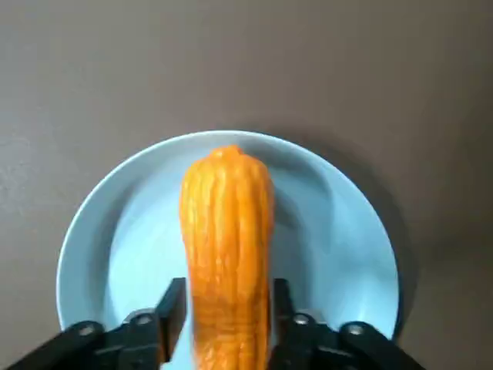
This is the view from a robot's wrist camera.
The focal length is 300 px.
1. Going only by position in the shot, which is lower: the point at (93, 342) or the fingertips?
the point at (93, 342)
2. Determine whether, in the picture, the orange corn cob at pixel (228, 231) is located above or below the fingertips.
above
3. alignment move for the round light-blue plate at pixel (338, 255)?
6.1 centimetres to the right, 1.3 centimetres up
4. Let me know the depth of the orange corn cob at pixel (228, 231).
12.1 centimetres
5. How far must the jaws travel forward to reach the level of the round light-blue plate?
1.8 centimetres
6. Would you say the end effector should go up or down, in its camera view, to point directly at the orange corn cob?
up
